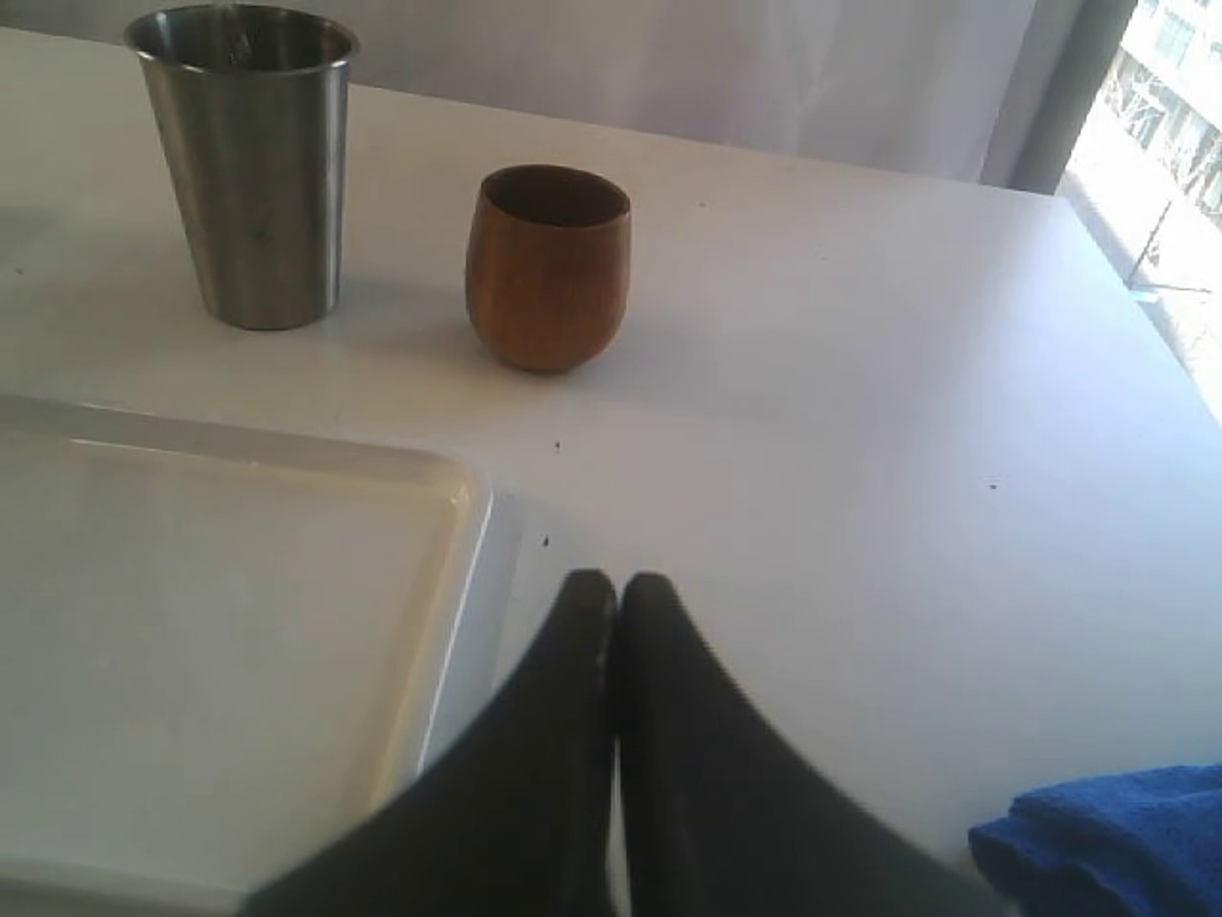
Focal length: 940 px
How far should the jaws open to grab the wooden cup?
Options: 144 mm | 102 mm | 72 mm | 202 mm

72 mm

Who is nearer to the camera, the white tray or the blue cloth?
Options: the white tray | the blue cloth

the blue cloth

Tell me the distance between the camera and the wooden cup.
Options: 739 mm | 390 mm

390 mm

